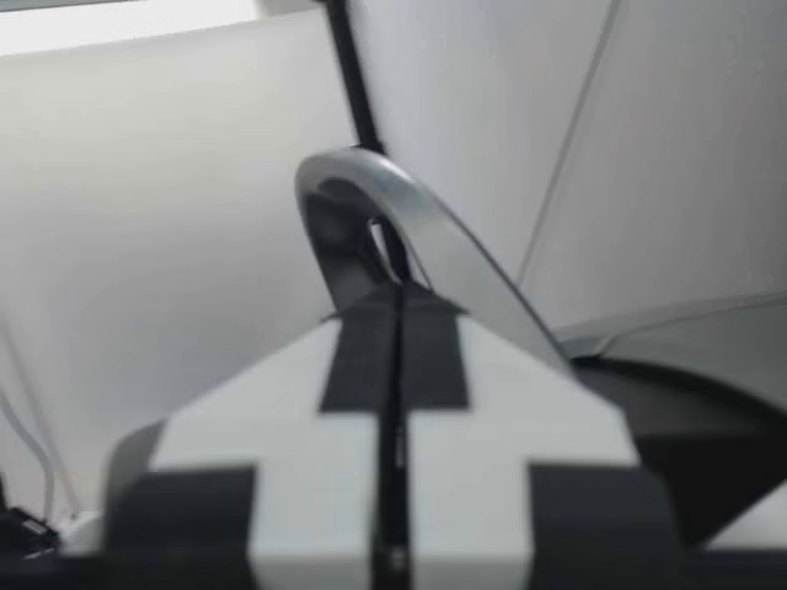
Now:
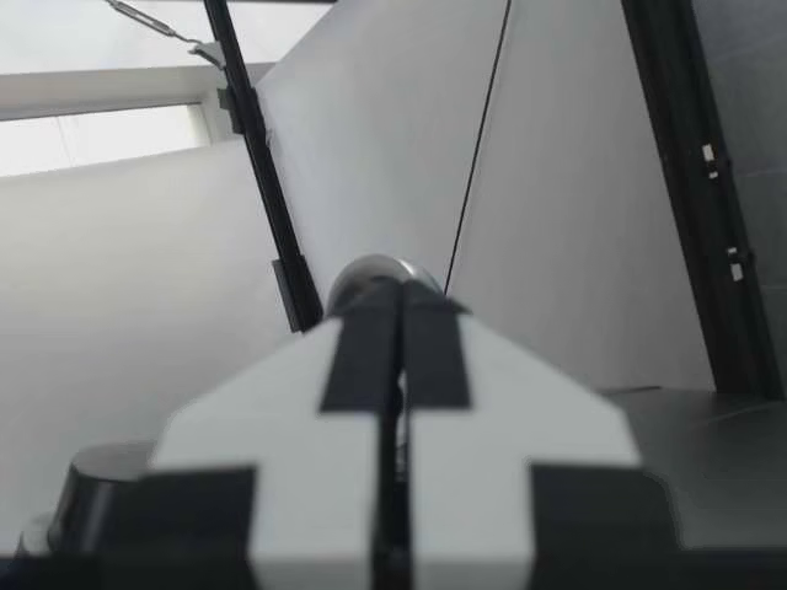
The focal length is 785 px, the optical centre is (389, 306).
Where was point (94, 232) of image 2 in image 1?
[159, 111]
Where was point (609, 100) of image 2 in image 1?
out of view
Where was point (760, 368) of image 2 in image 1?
out of view
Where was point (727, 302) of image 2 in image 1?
out of view
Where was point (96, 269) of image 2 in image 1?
[162, 151]
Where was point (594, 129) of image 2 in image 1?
out of view
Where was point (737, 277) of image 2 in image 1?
out of view
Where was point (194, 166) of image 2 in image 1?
[267, 38]
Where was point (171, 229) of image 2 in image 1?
[241, 108]
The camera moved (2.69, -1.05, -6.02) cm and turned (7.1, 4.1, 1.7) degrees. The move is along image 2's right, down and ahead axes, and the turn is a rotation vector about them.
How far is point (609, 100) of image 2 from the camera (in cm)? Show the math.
In image 1: out of view, so can't triangulate
Depth ≈ 38.3 cm
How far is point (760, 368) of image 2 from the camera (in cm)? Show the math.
In image 1: out of view, so can't triangulate
Depth ≈ 32.9 cm
